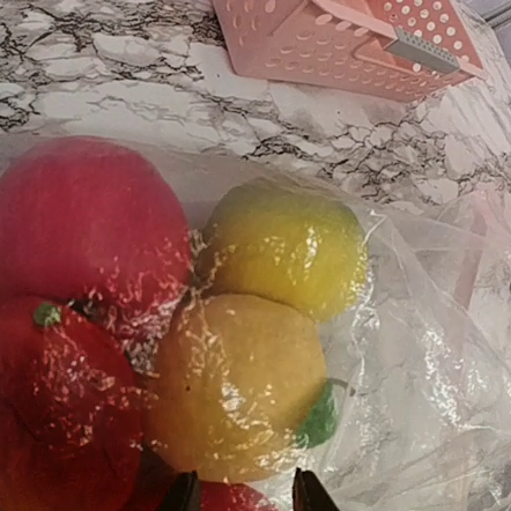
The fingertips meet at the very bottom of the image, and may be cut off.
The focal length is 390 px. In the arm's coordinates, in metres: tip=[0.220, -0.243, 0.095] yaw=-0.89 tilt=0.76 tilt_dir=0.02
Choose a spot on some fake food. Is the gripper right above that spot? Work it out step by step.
Fake food: at (237, 386)
Where the gripper would land: (220, 472)
Error right in the image ≈ 0.004 m
Error up in the image ≈ 0.027 m
Image right, in the arm's axes = (cos(yaw), sin(yaw)) = (cos(-0.89), sin(-0.89)) = (0.629, -0.777)
Image up, in the arm's axes = (-sin(yaw), cos(yaw)) = (0.777, 0.629)
Move = error right · image right + error up · image up = 0.004 · (0.629, -0.777) + 0.027 · (0.777, 0.629) = (0.023, 0.014) m
New position = tip + move = (0.220, -0.243) + (0.023, 0.014) = (0.243, -0.229) m
Distance to move = √(0.023² + 0.014²) = 0.027 m
Lined up (within 0.02 m)? 0.027 ≥ 0.02, so no
